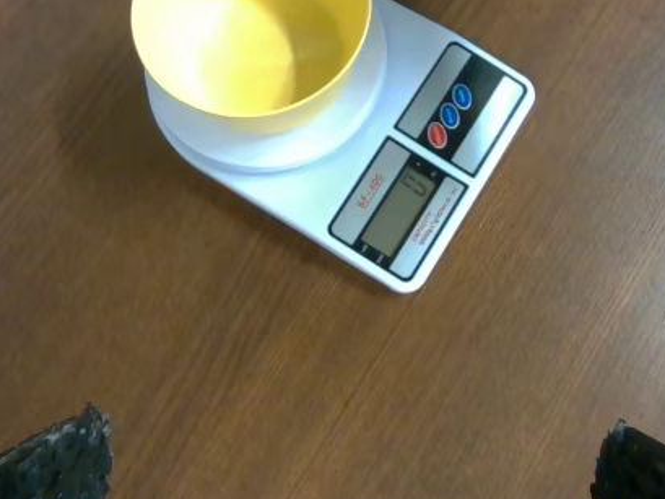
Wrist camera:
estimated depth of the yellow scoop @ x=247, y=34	302 millimetres
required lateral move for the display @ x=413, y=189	Right
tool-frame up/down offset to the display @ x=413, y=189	Down 23 millimetres
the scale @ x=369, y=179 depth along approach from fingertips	223 millimetres
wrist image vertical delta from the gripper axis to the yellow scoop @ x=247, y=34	Up 58 millimetres
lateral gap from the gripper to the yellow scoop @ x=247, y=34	Left 65 millimetres
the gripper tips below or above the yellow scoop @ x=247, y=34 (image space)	Below
